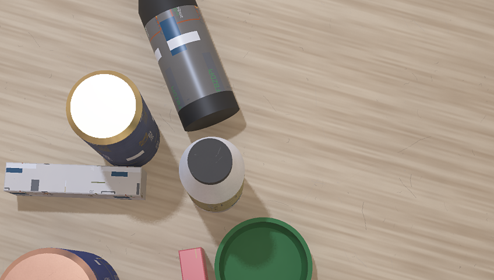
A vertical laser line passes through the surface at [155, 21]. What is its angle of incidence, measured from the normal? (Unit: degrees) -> 35 degrees
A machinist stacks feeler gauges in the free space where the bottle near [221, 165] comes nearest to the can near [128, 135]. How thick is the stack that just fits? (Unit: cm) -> 3.3 cm
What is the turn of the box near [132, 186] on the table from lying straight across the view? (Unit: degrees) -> 2 degrees
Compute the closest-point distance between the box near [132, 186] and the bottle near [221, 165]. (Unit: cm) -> 3.5 cm
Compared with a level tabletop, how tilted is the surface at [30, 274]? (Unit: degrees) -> 0 degrees
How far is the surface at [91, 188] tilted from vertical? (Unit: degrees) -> 90 degrees
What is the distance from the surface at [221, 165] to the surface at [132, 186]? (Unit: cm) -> 12.9 cm
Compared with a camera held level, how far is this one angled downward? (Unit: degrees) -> 80 degrees
